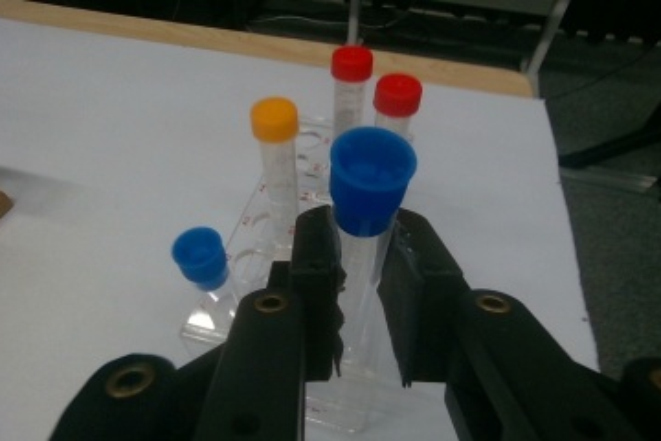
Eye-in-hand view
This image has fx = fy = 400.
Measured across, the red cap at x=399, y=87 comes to 2 cm.
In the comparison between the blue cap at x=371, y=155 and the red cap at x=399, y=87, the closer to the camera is the blue cap.
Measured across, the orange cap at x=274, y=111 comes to 2 cm.
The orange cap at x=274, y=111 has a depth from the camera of 17 cm.
